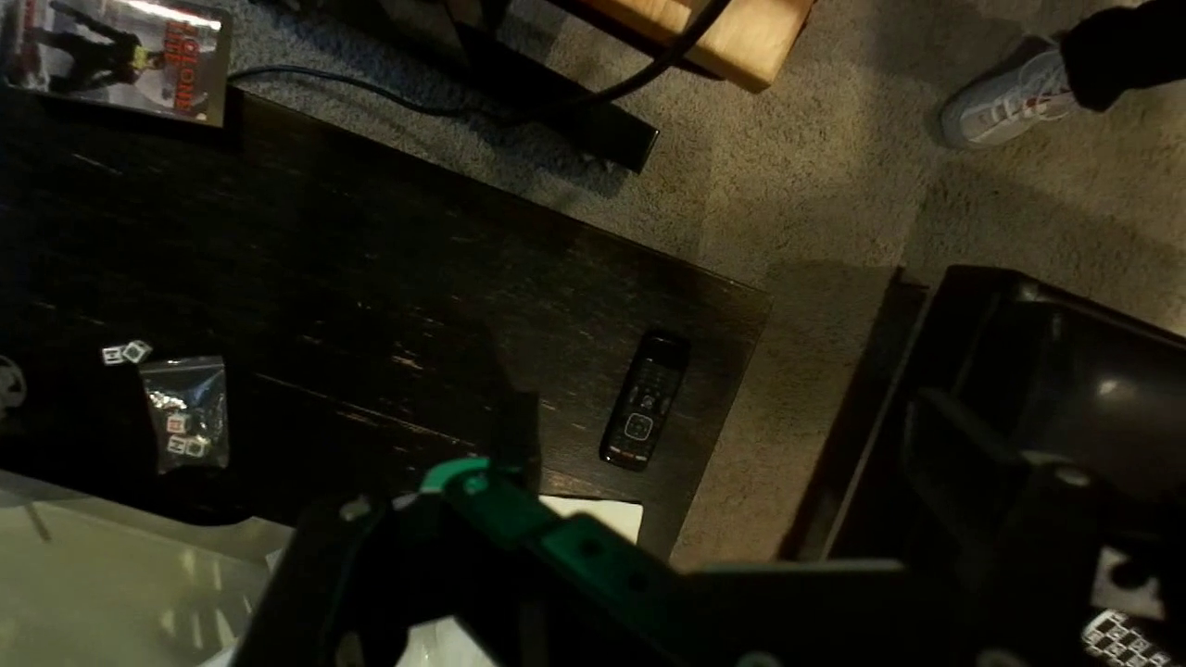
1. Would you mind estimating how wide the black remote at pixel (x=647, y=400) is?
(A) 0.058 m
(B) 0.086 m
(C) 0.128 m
A
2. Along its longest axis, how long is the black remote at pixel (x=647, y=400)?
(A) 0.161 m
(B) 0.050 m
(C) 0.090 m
A
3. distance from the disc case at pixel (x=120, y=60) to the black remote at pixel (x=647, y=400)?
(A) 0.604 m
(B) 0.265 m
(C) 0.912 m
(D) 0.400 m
A
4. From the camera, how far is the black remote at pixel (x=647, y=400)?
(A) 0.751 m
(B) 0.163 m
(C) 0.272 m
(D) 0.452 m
A
